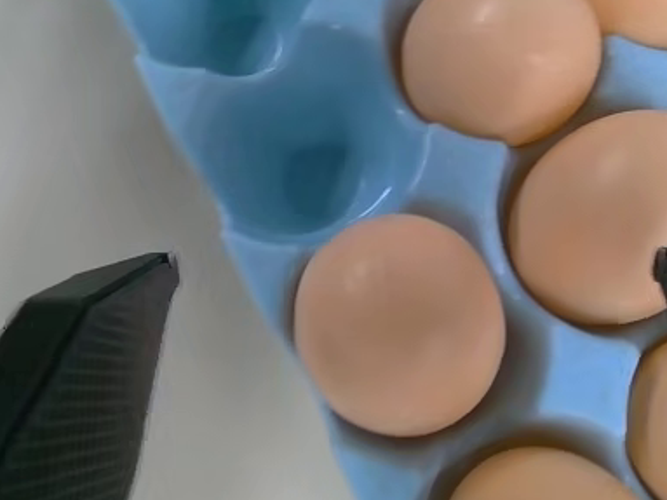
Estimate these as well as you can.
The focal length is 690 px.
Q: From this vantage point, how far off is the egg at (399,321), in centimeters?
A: Approx. 10.9 centimeters
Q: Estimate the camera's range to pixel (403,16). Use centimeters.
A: Approx. 14.6 centimeters
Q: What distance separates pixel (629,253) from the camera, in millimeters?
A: Approx. 115 millimeters
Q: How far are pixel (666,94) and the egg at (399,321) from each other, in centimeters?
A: Approx. 7.8 centimeters
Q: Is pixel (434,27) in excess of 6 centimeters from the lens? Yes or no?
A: Yes
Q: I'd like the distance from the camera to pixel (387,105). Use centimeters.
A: Approx. 14.4 centimeters
